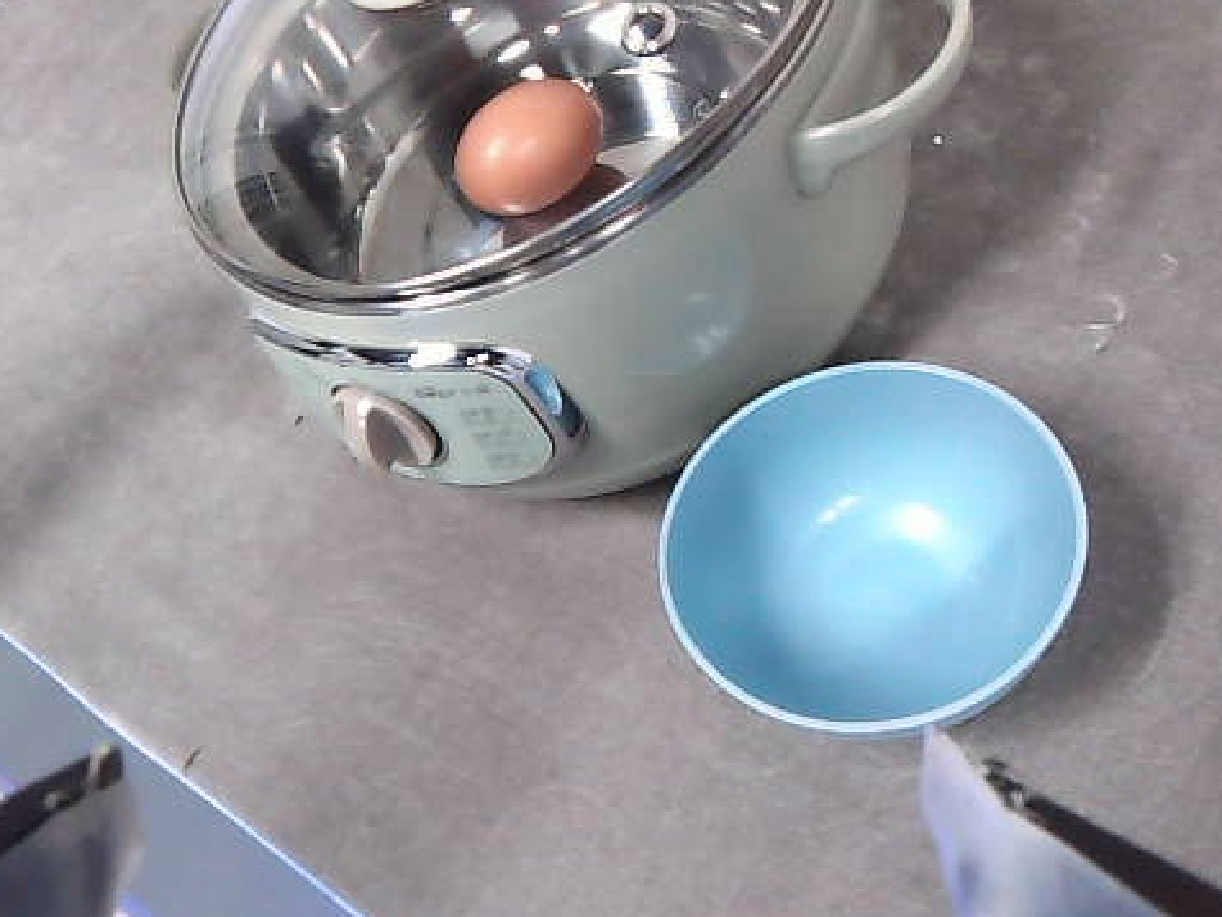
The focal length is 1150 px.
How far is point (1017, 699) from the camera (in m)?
0.351
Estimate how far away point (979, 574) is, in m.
0.355
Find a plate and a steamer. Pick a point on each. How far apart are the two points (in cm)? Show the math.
Plate: at (984, 455), depth ~ 34.4 cm
Steamer: at (702, 327), depth ~ 35.2 cm
Difference across the image ~ 9.1 cm
Depth difference = 35.2 - 34.4 = 0.8 cm
Straight-line distance = sqrt(difference across the image**2 + depth difference**2) = sqrt(9.1**2 + 0.8**2) = 9.1 cm
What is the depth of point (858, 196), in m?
0.361
